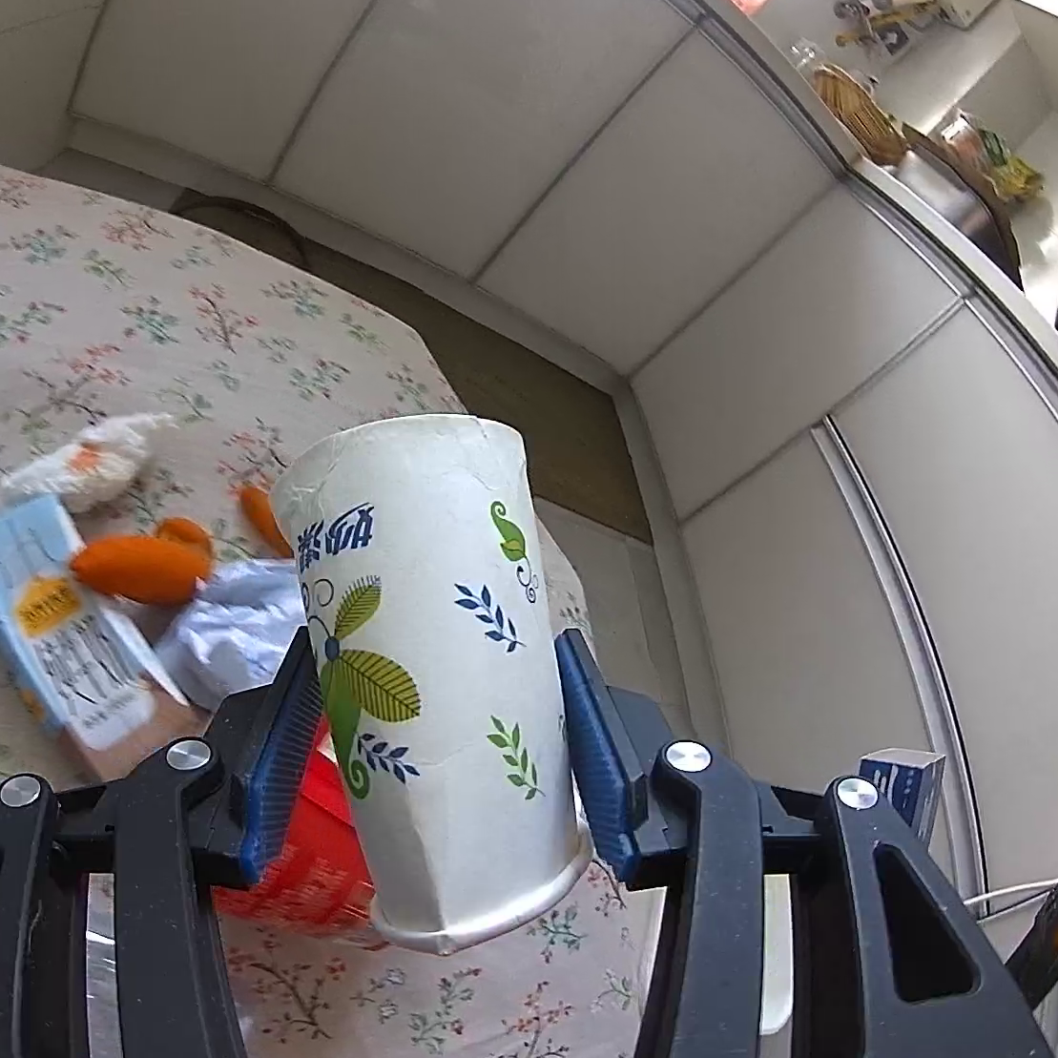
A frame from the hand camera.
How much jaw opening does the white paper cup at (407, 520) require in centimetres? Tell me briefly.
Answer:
3.9 cm wide.
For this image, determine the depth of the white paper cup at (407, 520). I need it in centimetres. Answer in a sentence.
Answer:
The white paper cup at (407, 520) sits about 9.4 cm away.
